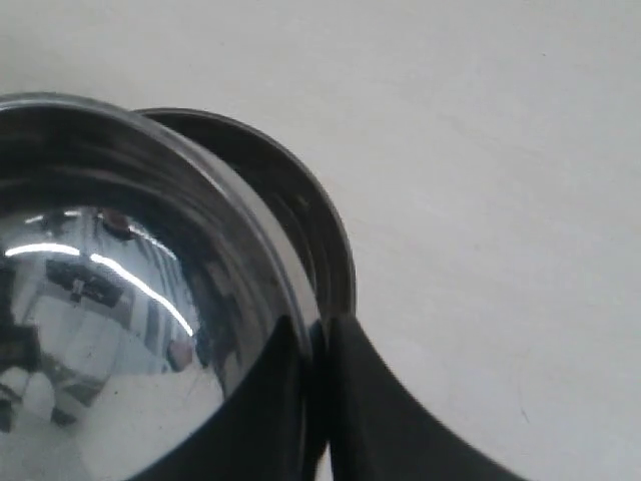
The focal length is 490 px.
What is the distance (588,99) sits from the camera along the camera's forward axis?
0.266 meters

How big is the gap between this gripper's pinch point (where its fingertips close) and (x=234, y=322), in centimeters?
3.4

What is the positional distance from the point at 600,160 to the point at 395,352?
0.147 metres

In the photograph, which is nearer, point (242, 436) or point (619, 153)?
point (242, 436)

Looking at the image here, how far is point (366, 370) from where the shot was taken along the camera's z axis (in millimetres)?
89

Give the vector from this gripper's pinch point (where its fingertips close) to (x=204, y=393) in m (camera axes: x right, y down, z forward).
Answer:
(-0.032, 0.017, 0.021)

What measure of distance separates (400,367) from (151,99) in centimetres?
18.1

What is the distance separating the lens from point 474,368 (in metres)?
0.241

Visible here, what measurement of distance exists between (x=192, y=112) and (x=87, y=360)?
0.138 metres

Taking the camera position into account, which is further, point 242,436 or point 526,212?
point 526,212

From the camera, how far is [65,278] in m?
0.144

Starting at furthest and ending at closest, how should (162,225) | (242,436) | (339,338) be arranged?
(162,225)
(339,338)
(242,436)

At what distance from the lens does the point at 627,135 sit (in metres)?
0.264

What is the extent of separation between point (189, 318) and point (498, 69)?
0.210m

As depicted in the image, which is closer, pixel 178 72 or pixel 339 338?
pixel 339 338

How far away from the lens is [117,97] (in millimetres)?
249

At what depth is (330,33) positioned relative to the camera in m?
0.261

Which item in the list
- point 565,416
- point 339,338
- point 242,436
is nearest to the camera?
point 242,436

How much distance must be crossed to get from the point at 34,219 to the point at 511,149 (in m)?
0.218

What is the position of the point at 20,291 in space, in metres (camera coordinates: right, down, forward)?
(-0.085, 0.020, 0.142)

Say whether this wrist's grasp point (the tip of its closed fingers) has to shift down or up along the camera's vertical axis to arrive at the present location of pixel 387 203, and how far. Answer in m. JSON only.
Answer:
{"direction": "up", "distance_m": 0.040}

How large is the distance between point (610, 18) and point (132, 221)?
0.274 metres

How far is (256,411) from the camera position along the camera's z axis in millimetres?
76

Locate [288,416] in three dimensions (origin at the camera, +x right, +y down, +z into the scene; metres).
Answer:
(-0.005, 0.030, 0.075)

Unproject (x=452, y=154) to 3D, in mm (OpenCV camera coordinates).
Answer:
(69, -34, 256)

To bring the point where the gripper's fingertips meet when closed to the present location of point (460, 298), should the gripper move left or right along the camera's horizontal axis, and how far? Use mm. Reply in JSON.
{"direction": "right", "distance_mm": 70}

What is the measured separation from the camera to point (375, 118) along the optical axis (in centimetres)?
25.6
